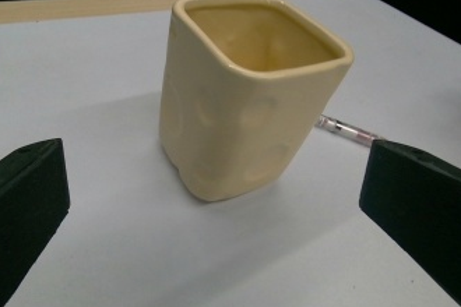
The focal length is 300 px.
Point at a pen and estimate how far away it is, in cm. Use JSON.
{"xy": [348, 129], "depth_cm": 28.1}
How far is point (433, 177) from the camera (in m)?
0.072
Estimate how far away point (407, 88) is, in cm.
36.8
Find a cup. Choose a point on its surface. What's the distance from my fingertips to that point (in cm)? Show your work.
Where the fingertips would meet: pixel (221, 152), depth ≈ 11.2 cm
Cup: pixel (247, 98), depth ≈ 14.1 cm
Ahead = object depth - fingertip depth = 14.1 - 11.2 = 2.9 cm
Right of the fingertips ≈ 1.5 cm
Down from the fingertips ≈ -2.4 cm
Distance = sqrt(ahead^2 + right^2 + down^2) = sqrt(2.9^2 + 1.5^2 + (-2.4)^2) = 4.1 cm
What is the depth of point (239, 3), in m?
0.191
